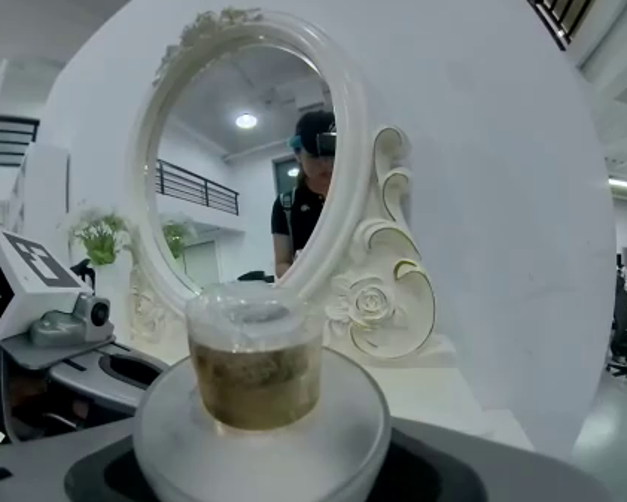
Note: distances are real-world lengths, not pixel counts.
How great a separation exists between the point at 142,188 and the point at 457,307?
67.1 cm

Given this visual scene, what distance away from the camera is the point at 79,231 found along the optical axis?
305 mm

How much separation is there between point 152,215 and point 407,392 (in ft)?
1.982

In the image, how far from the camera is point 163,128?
470 millimetres

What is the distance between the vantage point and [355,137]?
0.303m

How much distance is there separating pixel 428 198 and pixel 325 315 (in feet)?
0.714

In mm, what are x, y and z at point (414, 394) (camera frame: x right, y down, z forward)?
(124, 157, 221)

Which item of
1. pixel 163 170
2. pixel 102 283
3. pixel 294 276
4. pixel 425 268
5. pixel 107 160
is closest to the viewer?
pixel 425 268

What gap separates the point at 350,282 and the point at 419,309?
97 mm

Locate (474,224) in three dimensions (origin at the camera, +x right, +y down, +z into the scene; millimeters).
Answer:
(223, -44, 295)

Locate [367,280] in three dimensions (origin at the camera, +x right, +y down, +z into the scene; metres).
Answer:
(0.071, 0.038, 0.297)

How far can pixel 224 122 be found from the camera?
4189 mm

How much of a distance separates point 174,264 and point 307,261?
328 mm

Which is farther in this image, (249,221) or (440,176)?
(249,221)

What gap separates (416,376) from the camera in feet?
0.855

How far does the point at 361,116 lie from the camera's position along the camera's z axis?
0.996 ft

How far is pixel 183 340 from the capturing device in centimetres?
39.3

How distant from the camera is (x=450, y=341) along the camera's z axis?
27.8 centimetres

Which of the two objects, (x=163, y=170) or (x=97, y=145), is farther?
(x=163, y=170)

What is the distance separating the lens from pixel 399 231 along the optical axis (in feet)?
0.949

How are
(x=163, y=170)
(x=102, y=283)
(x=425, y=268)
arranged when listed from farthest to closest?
(x=163, y=170) → (x=102, y=283) → (x=425, y=268)

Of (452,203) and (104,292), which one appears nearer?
(452,203)

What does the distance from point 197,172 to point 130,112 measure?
4103 mm
